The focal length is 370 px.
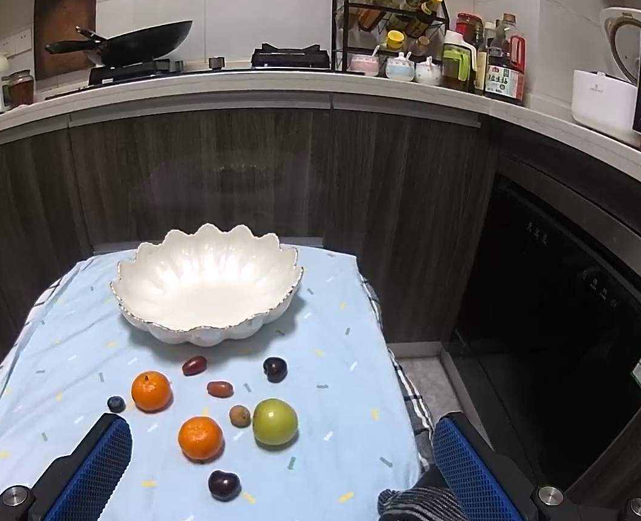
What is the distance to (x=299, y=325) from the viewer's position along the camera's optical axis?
1.751 ft

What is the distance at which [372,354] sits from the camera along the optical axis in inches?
18.94

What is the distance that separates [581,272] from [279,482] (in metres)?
0.59

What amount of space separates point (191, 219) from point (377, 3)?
86.0 cm

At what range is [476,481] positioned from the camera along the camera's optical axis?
0.08 meters

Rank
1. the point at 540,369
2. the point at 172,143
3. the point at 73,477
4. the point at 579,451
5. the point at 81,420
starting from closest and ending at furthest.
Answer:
the point at 73,477, the point at 81,420, the point at 579,451, the point at 540,369, the point at 172,143

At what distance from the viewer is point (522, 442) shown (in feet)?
2.20

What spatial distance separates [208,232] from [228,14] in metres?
0.92

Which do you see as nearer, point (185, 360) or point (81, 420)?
point (81, 420)

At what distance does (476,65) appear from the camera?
0.96 m

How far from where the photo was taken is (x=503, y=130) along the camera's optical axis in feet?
2.53

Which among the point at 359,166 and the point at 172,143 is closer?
the point at 172,143

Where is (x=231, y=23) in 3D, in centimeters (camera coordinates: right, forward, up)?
(-28.0, 109.2, 83.6)

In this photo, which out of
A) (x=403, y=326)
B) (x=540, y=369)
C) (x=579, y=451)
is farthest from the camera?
(x=403, y=326)

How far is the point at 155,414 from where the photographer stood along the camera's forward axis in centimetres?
37.1

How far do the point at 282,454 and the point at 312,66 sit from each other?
884mm

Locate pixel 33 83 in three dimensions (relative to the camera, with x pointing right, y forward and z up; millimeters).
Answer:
(-1022, 976, 709)

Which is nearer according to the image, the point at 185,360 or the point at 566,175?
the point at 185,360

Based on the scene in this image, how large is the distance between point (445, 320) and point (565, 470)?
0.59 metres

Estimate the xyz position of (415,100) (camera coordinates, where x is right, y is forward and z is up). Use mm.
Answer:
(210, 747, 351)

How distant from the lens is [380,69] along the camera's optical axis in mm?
1012

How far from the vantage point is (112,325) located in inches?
19.53

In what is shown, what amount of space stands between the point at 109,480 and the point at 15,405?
1.410 feet
